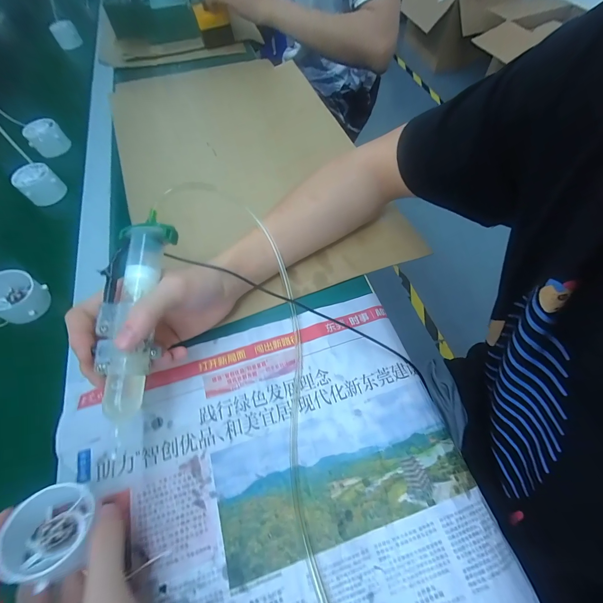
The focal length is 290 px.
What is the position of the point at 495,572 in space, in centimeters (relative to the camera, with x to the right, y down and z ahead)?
(14.3, 20.0, 21.3)

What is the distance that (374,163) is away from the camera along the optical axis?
342 millimetres

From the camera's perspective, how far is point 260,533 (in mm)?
230

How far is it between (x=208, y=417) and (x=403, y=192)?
13.19 inches

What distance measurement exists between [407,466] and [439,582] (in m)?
0.07

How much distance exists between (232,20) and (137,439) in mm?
784

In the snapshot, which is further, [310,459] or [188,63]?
[188,63]

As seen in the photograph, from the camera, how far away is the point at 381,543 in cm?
22.6

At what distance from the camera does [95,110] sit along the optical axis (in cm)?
66.5

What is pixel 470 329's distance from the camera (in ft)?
3.50

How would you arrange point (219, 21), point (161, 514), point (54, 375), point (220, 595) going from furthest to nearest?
point (54, 375), point (219, 21), point (161, 514), point (220, 595)

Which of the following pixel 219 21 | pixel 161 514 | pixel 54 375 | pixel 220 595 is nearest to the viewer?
pixel 220 595

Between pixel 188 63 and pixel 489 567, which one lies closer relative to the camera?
pixel 489 567

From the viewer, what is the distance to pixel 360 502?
0.787 ft

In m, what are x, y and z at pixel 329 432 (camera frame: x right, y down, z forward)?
(0.025, 0.120, 0.266)

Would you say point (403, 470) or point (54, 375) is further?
point (54, 375)

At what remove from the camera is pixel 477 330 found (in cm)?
105.2

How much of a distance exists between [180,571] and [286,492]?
0.09m

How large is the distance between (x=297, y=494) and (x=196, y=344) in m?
0.17

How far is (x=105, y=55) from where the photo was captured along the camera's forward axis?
62.1 centimetres

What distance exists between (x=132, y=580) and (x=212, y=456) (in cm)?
9.3

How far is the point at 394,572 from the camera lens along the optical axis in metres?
0.22

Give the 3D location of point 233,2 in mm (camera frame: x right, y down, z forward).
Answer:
(-130, -575, 556)
